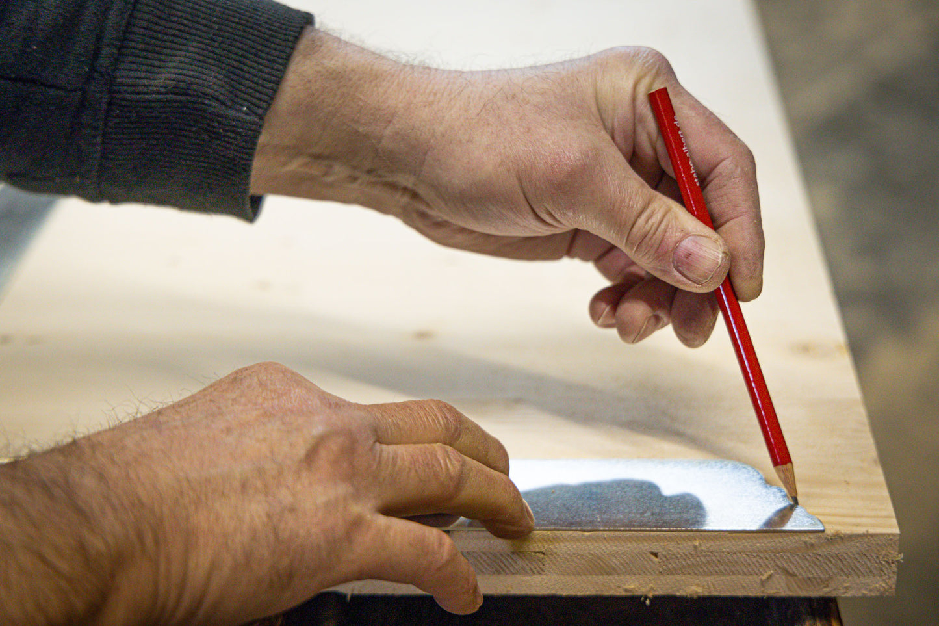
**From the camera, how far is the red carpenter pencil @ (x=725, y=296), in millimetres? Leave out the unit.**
417

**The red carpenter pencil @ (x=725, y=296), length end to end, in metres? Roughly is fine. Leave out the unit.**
0.17

